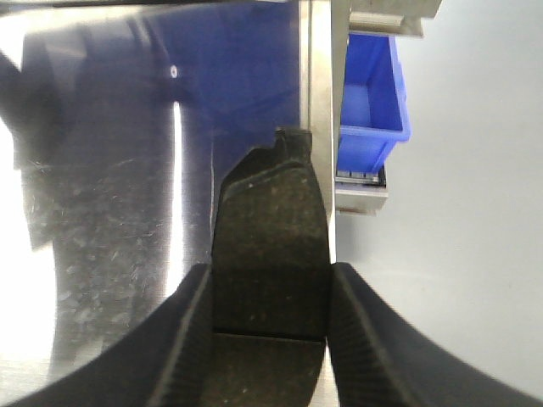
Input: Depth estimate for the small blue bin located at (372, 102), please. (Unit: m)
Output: Depth: 1.155 m.
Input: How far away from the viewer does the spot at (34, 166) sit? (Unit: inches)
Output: About 15.0 in from the camera.
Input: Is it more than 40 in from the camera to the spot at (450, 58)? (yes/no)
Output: yes
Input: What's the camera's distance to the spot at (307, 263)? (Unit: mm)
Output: The depth is 113 mm.
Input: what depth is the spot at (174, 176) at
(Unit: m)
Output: That's 0.372 m.
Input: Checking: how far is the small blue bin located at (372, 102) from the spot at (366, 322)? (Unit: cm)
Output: Roughly 113.6 cm in a straight line.
